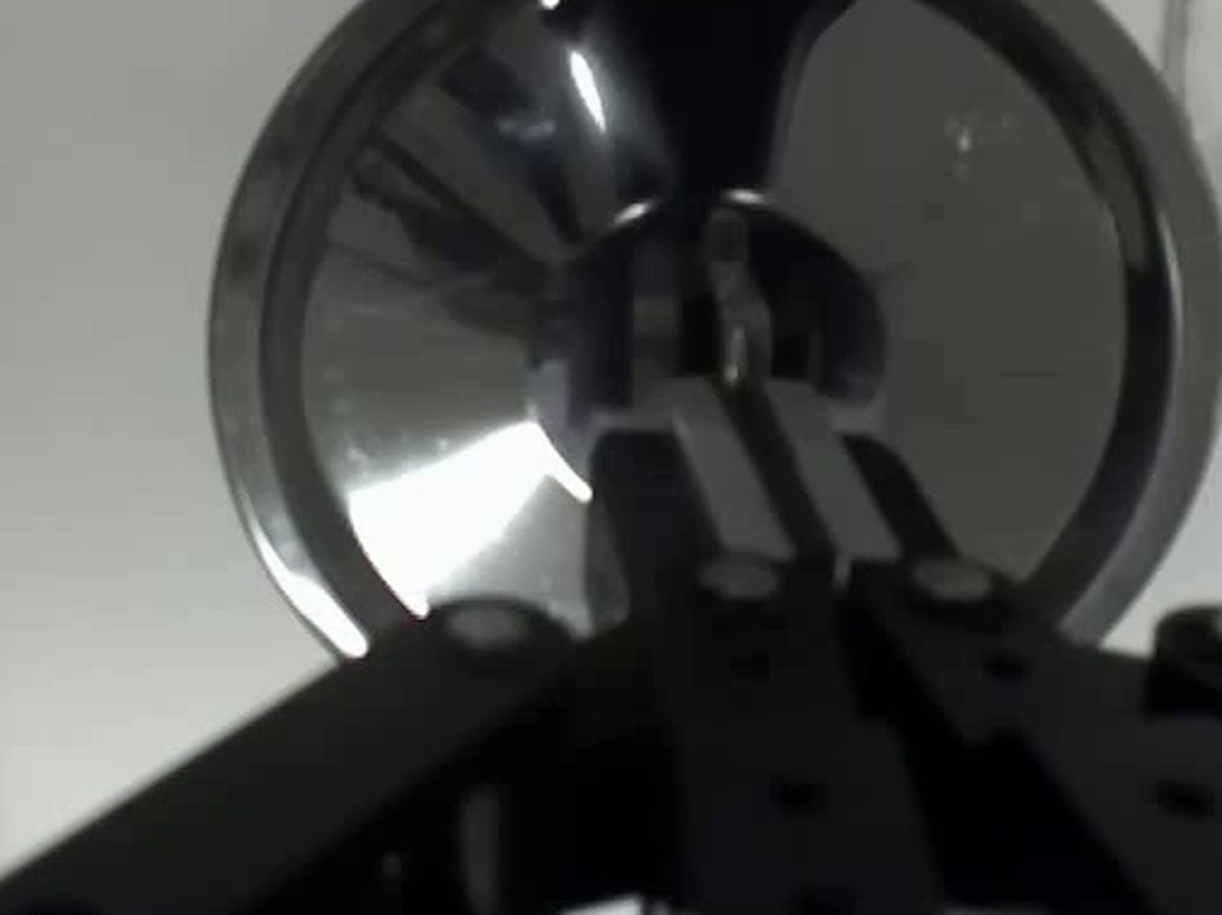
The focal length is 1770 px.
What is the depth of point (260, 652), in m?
0.329
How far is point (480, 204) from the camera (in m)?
0.180
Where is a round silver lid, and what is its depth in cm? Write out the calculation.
Position in the image: (761, 42)
Edge pixels: (218, 266), (1220, 243)
Apparent size = √((1220 − 218)² + (266 − 243)²) = 1002 px
Actual size ≈ 10.1 cm
Distance = focal length × actual size ÷ apparent size = 1770 × 10.1 ÷ 1002 = 17.8 cm
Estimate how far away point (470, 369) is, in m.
0.184
